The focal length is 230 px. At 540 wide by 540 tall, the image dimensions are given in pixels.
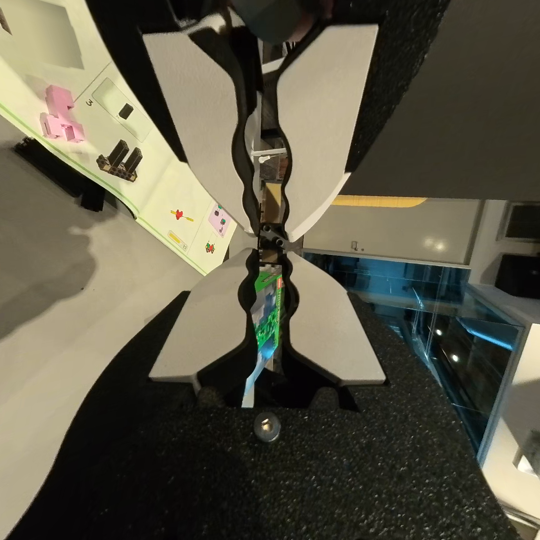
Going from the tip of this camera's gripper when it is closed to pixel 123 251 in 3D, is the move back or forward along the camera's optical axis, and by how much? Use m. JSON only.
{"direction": "forward", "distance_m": 0.129}

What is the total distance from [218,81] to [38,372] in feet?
0.938

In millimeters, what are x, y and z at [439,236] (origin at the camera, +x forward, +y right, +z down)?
(3216, 2409, -469)

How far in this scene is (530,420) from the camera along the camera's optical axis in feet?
7.019

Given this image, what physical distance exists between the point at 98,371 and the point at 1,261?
14.8cm

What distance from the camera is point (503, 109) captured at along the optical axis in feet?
1.157

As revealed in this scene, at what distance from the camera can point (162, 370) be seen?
64mm

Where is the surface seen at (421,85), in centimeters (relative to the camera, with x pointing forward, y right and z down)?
(35.2, 23.5, -28.7)

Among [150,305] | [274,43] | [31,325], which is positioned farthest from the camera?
[150,305]

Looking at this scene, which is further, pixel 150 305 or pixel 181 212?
pixel 181 212

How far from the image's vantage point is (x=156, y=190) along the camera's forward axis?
302 millimetres

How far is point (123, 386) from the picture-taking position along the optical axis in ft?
0.198

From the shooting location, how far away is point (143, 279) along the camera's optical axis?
30.2 centimetres

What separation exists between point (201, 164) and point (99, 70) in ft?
0.796

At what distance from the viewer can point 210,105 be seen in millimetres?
78

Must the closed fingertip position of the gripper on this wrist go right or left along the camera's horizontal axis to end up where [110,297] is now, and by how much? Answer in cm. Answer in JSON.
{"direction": "left", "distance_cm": 18.6}

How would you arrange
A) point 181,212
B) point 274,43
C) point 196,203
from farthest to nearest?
point 196,203, point 181,212, point 274,43

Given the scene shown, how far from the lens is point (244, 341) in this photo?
73 millimetres

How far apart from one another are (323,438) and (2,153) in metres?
0.279

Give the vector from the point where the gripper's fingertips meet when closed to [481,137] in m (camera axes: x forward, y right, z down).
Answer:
(0.221, 0.340, -0.204)

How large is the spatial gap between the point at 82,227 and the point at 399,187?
1.496 ft

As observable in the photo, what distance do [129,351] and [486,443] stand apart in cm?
371.4

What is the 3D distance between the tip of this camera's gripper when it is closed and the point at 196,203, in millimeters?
283

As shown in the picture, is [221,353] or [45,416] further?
[45,416]

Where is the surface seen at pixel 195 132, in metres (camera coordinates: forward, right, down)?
(0.086, -0.028, -0.052)

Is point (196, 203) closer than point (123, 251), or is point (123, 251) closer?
point (123, 251)

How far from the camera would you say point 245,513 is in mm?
38
